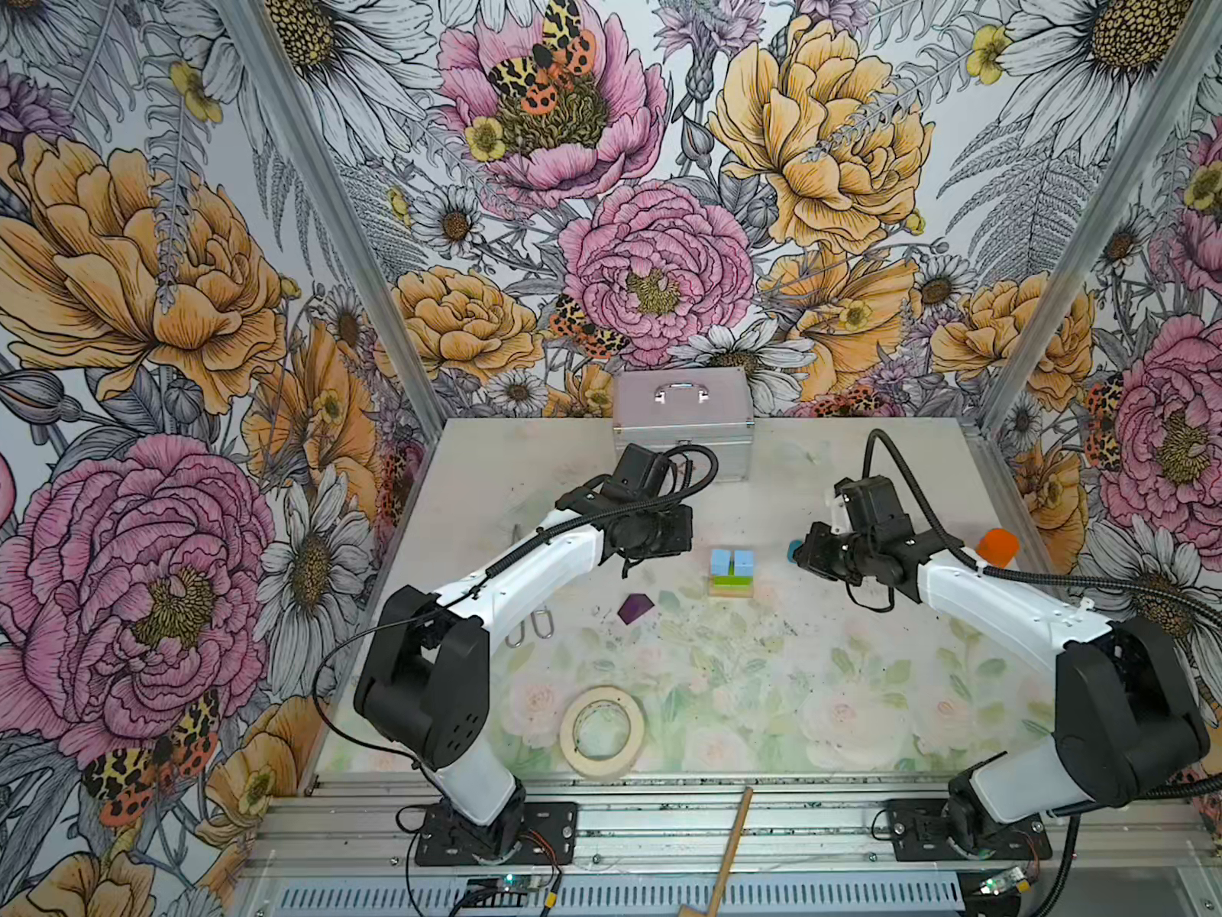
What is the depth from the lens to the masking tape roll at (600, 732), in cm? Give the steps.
True size ≈ 12.6 cm
Opposite edges: (567, 700), (632, 764)
Apparent size = √((632 - 567)² + (764 - 700)²) = 91 px
Focal length ≈ 580 px
Distance = focal length × true size / apparent size = 580 × 12.6 / 91 = 80.3 cm
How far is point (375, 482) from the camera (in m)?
1.030
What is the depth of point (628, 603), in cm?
94.7
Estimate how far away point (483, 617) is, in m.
0.474
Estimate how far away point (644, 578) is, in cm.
99.4
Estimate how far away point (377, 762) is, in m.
0.803
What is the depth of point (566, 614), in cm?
95.1
